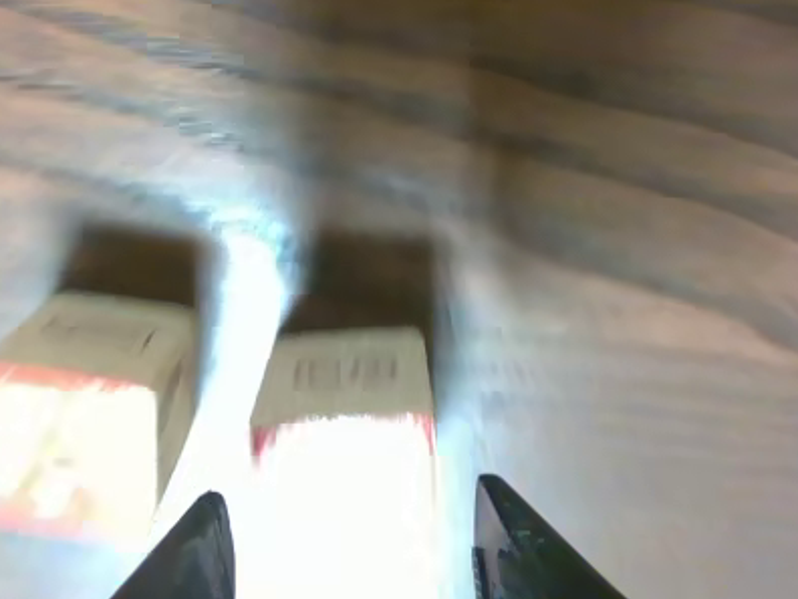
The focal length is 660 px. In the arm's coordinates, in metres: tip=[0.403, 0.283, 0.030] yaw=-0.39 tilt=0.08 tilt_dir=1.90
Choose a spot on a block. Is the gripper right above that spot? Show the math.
Block: at (79, 392)
Where the gripper would land: (336, 503)
Error right in the picture: about -0.040 m
Error up in the picture: about 0.017 m
Picture right, in the arm's axes = (cos(yaw), sin(yaw)) = (cos(-0.39), sin(-0.39)) = (0.925, -0.380)
Picture up, in the arm's axes = (-sin(yaw), cos(yaw)) = (0.380, 0.925)
Move = error right * picture right + error up * picture up = -0.040 * (0.925, -0.380) + 0.017 * (0.380, 0.925) = (-0.031, 0.031) m
Goal = tip + move = (0.403, 0.283) + (-0.031, 0.031) = (0.372, 0.314) m
Distance to move = sqrt((-0.031)^2 + 0.031^2) = 0.044 m
Lined up (within 0.02 m)? 0.044 >= 0.02, so no
